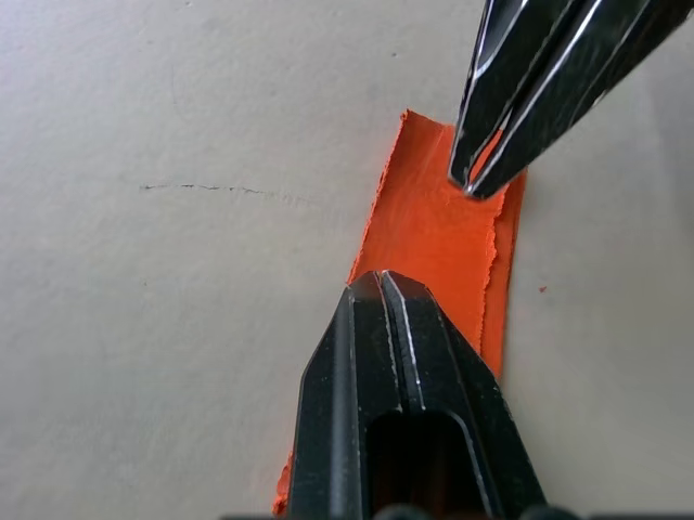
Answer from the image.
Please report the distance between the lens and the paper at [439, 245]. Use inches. The paper at [439, 245] sits about 4.5 inches away.
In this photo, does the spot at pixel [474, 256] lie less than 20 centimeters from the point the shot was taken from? Yes.
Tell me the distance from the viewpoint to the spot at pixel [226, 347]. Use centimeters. About 9.7 centimeters.
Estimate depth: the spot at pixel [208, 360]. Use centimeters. Its depth is about 9.6 centimeters.
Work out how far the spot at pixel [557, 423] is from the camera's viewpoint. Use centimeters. Around 9.5 centimeters.
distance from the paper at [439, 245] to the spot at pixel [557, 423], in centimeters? About 5.0 centimeters.
